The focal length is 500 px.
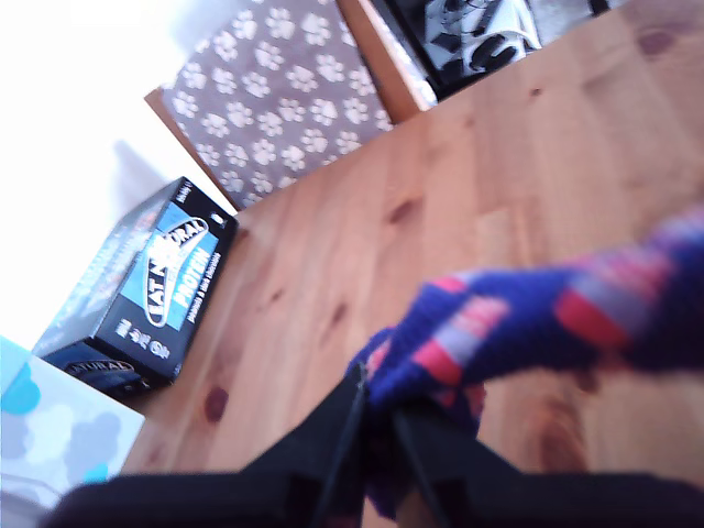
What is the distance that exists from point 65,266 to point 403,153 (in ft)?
1.358

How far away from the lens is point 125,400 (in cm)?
52.3

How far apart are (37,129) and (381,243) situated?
46.4cm

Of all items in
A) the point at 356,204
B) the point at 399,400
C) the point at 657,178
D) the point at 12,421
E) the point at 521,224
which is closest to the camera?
the point at 399,400

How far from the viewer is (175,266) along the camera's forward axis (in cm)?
53.4

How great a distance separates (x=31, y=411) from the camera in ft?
1.330

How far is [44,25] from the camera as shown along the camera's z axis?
63.9 cm

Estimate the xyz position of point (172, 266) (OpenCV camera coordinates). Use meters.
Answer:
(-0.199, -0.004, 0.530)

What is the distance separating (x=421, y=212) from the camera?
42.0 cm

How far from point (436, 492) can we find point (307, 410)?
0.292 meters

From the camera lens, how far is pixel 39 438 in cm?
40.6

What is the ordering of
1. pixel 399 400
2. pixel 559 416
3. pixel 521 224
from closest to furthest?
pixel 399 400
pixel 559 416
pixel 521 224

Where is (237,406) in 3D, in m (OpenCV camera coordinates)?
(-0.099, 0.111, 0.405)

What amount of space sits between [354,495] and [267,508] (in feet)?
0.177

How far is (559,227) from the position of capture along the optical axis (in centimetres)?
31.8

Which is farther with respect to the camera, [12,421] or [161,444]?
[161,444]

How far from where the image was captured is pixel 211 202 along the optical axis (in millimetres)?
610

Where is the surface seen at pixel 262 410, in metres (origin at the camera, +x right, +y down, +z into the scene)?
(-0.074, 0.108, 0.382)

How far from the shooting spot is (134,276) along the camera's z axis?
0.491 meters

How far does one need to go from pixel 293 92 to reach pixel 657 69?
377 mm

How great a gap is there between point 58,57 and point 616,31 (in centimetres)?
64.8

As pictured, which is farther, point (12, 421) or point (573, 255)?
point (12, 421)

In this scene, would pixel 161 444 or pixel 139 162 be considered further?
pixel 139 162
